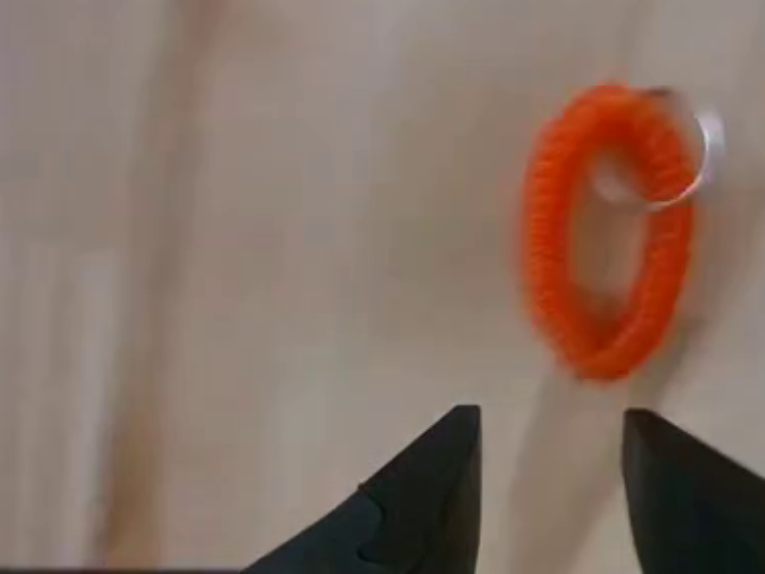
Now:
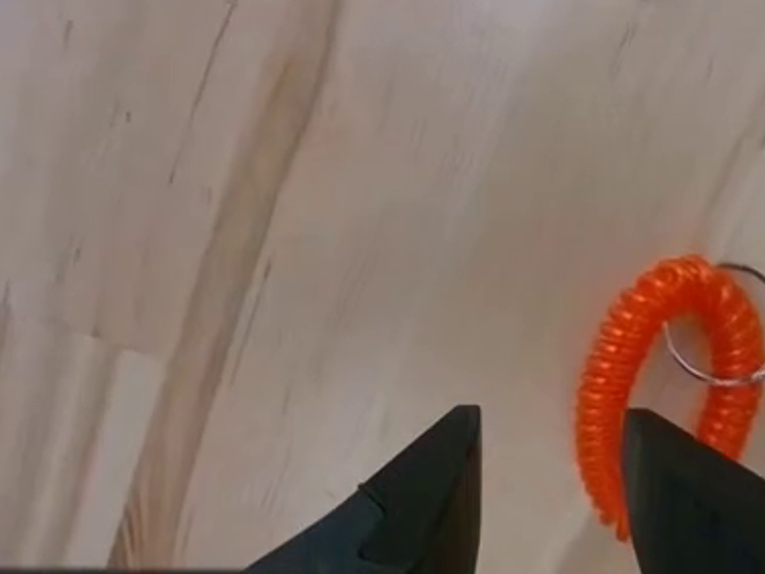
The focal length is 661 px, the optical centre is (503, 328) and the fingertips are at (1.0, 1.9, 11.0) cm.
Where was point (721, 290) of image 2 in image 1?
[644, 114]
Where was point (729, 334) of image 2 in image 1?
[658, 166]
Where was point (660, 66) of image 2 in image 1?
out of view
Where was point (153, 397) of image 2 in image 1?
[115, 298]
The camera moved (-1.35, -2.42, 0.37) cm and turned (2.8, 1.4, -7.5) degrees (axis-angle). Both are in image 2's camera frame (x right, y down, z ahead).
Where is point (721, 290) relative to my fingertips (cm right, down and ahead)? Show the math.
Match in image 1: (644, 114)
Lens distortion: small
Without the rotation = (644, 114) rotated by (-2.8, -1.4, 7.5) degrees = (650, 169)
Shift in y = 169 - 290 = -121 px
Pixels from centre = 169 - 328 = -159 px
Depth = (focal length × move down - pixels from centre × move ahead) / shift = (661 × (-2.42) - (-159) × 0.37) / (-121) = (-1599.62 - (-58.83)) / (-121) = -1540.79 / (-121) = 12.7 cm
Right of the camera = (x - centre x) × depth / focal length = (721 - 503) × 12.7 / 661 = 4.2 cm
Down from the camera = (y - centre y) × depth / focal length = (290 - 328) × 12.7 / 661 = -0.7 cm
Offset = (right, down, depth) - fingertips = (4.2, -0.7, 12.7) - (1.0, 1.9, 11.0) = (3.2, -2.6, 1.7) cm
Between the fingers? no
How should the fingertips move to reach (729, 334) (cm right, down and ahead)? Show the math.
Match in image 1: (658, 166)
Lens distortion: small
Without the rotation = (658, 166) rotated by (-2.8, -1.4, 7.5) degrees = (657, 221)
Shift in y = 221 - 334 = -113 px
Pixels from centre = 221 - 328 = -107 px
Depth = (focal length × move down - pixels from centre × move ahead) / shift = (661 × (-2.42) - (-107) × 0.37) / (-113) = (-1599.62 - (-39.59)) / (-113) = -1560.03 / (-113) = 13.8 cm
Right of the camera = (x - centre x) × depth / focal length = (729 - 503) × 13.8 / 661 = 4.7 cm
Down from the camera = (y - centre y) × depth / focal length = (334 - 328) × 13.8 / 661 = 0.1 cm
Offset = (right, down, depth) - fingertips = (4.7, 0.1, 13.8) - (1.0, 1.9, 11.0) = (3.7, -1.8, 2.8) cm
Between the fingers? no
